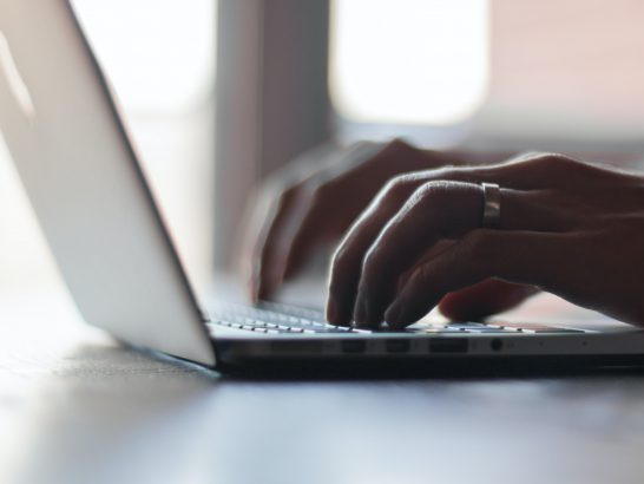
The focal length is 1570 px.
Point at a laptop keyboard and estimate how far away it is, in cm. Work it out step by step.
Pixel: (319, 324)
Edge pixels: (205, 316), (584, 331)
Apparent span = √((584 - 205)² + (331 - 316)²) = 379 px
Physical span ≈ 13.0 cm
Depth = focal length · physical span / apparent span = 1570 · 13.0 / 379 = 53.9 cm
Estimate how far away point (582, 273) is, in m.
0.483
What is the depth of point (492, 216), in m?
0.488
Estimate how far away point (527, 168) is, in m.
0.517
